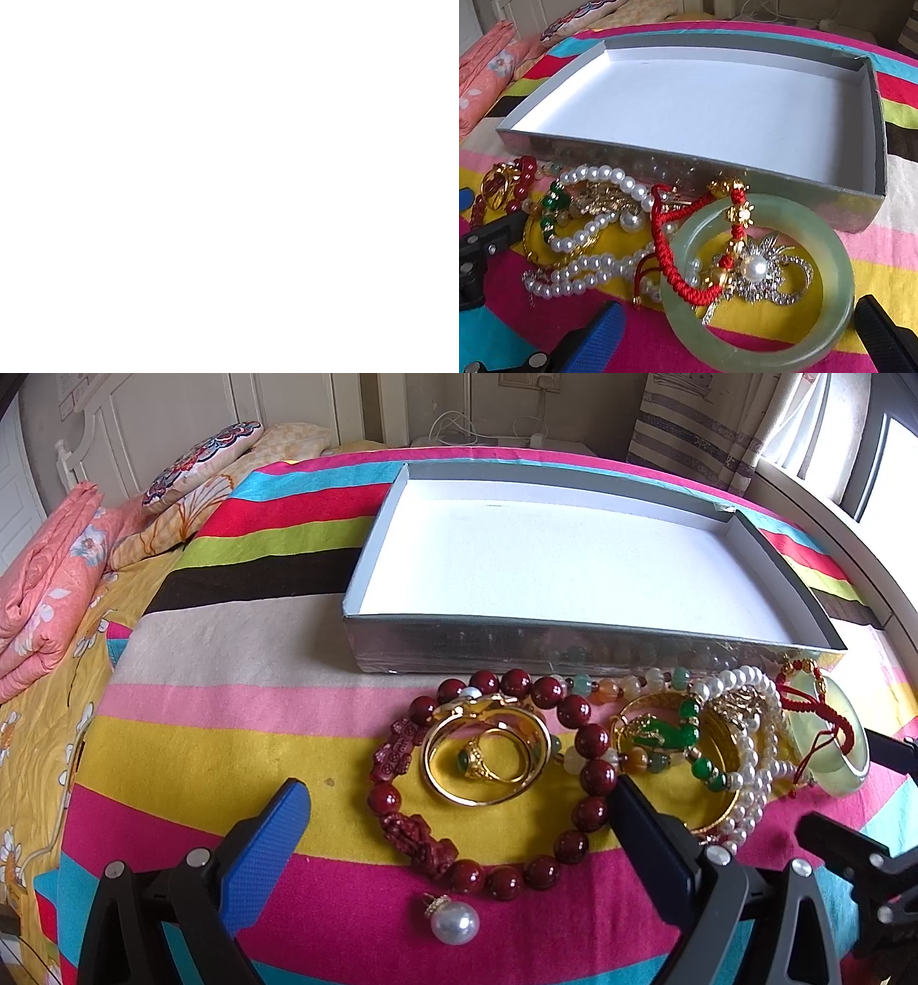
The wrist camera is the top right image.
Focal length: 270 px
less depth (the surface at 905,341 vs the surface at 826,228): The surface at 905,341
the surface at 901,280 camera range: 9.7 centimeters
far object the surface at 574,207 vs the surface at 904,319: The surface at 574,207
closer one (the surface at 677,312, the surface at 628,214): The surface at 677,312
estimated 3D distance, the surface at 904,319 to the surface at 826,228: 6.0 centimeters
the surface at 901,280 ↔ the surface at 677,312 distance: 10.7 centimeters
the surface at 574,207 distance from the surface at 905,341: 16.7 centimeters
